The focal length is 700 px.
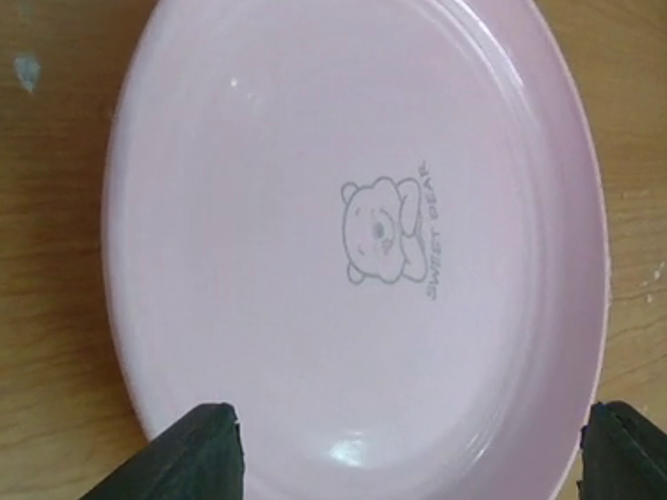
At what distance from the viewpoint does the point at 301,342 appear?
0.192m

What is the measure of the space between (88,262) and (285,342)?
0.056 m

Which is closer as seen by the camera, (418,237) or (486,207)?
(418,237)

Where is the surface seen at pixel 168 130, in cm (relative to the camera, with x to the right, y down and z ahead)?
(-3.8, -2.8, 16.3)

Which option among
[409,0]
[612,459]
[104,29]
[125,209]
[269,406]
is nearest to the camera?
[612,459]

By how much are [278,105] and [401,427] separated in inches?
4.06

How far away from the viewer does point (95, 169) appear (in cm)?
16.0

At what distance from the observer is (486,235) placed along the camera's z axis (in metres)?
0.249

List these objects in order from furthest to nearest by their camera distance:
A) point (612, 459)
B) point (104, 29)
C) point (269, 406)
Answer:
point (269, 406)
point (104, 29)
point (612, 459)

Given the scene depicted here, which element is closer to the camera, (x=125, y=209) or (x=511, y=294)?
(x=125, y=209)

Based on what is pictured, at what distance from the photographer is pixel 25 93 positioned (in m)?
0.151

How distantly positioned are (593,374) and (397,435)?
0.083 metres

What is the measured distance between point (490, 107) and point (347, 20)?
2.80 inches

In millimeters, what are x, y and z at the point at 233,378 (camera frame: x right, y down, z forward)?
(-24, 31, 178)

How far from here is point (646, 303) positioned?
35.0 cm

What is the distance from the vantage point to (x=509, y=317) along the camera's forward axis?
0.837 ft

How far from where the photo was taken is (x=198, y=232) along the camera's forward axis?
0.564ft

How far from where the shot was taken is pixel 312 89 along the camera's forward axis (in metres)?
0.197

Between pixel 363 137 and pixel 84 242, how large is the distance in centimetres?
8.8

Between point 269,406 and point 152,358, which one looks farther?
point 269,406

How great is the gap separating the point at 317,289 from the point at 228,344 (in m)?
0.031

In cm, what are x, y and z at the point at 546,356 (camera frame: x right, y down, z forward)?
(7.9, 4.0, 25.6)

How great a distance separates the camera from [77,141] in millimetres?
157
